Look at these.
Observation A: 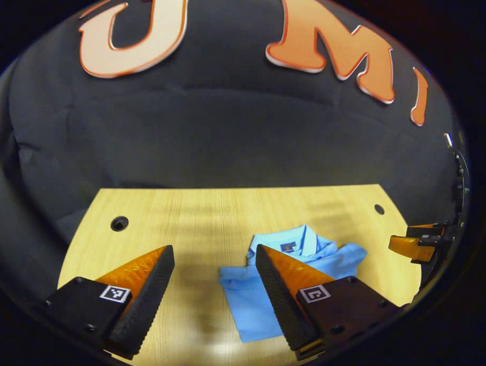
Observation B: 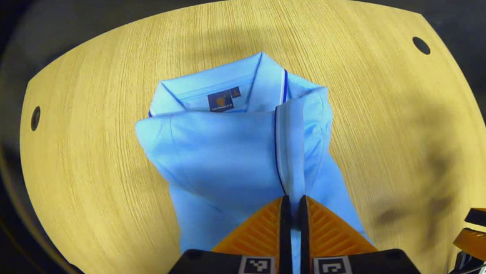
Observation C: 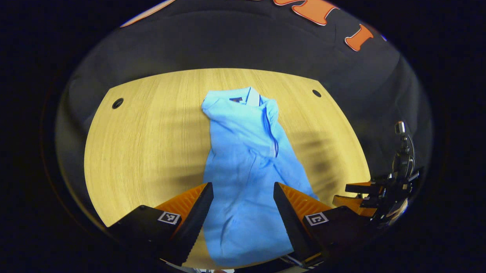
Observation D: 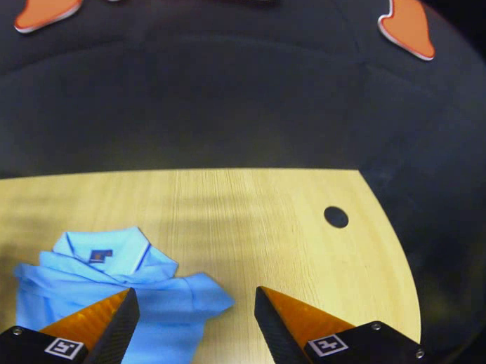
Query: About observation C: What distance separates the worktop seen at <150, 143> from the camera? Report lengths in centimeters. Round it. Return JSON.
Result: {"result_cm": 25}
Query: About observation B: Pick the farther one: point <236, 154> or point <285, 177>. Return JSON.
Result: {"result": "point <236, 154>"}
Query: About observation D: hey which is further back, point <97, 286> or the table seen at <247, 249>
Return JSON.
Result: {"result": "table seen at <247, 249>"}
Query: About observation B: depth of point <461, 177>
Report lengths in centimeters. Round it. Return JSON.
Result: {"result_cm": 19}
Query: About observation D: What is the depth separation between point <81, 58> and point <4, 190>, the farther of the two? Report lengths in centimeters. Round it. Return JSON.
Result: {"result_cm": 14}
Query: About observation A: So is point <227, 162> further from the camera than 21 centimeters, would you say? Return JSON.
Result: {"result": true}
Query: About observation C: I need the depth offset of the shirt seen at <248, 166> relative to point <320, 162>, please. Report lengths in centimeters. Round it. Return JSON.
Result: {"result_cm": -5}
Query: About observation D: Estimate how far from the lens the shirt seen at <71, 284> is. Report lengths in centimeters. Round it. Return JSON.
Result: {"result_cm": 22}
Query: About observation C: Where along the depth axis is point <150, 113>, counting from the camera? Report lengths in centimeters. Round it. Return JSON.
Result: {"result_cm": 29}
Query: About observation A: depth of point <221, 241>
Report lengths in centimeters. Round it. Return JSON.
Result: {"result_cm": 37}
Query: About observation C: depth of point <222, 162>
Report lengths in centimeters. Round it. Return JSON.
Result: {"result_cm": 26}
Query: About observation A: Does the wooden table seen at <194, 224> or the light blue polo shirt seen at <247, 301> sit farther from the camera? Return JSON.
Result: {"result": "wooden table"}
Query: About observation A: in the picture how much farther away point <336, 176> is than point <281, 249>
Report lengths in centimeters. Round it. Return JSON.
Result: {"result_cm": 18}
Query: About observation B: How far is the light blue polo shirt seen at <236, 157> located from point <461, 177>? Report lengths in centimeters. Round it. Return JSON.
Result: {"result_cm": 41}
